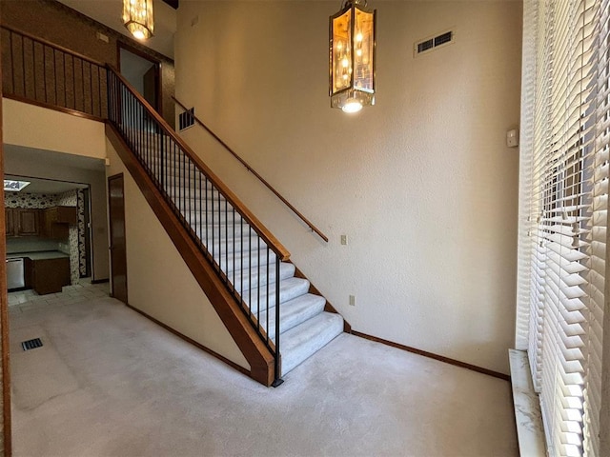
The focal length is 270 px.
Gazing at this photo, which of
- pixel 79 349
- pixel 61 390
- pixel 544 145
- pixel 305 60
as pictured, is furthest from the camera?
pixel 305 60

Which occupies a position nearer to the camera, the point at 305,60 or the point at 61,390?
the point at 61,390

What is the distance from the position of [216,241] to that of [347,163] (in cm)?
173

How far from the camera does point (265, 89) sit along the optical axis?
3.73 metres

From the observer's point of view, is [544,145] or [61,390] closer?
[544,145]

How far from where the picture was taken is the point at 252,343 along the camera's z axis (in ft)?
7.25

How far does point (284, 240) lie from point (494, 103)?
8.39ft

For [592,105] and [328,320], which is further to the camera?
[328,320]

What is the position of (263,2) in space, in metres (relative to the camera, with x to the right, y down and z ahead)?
(-0.57, -3.12, 3.69)

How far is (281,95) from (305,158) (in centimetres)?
96

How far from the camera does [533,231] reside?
186cm

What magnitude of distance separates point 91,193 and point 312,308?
5.37 metres

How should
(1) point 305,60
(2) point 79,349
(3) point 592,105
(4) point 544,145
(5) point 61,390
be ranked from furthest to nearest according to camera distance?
(1) point 305,60, (2) point 79,349, (5) point 61,390, (4) point 544,145, (3) point 592,105

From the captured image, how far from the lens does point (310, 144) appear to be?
3.28 metres

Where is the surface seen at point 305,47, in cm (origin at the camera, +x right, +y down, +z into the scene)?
(1, -222, 328)

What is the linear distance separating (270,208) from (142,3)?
242 cm

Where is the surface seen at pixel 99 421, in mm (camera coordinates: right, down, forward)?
(-1334, 1253, 1740)

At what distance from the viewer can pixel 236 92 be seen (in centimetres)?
410

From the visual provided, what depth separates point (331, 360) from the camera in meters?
2.51

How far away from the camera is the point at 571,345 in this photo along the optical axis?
0.89m

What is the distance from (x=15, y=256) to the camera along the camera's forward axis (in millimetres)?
5383

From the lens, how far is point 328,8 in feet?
10.0

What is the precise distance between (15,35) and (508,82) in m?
6.86
